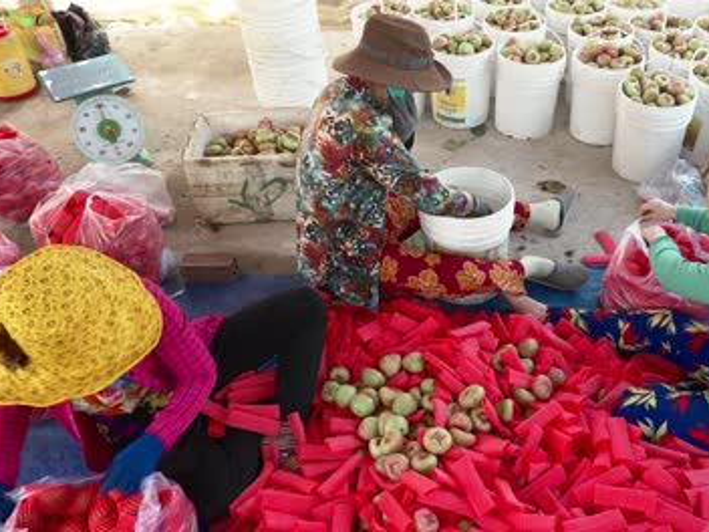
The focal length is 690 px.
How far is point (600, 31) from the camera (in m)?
3.787
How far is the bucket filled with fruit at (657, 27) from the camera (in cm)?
384.6
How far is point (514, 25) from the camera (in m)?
3.785
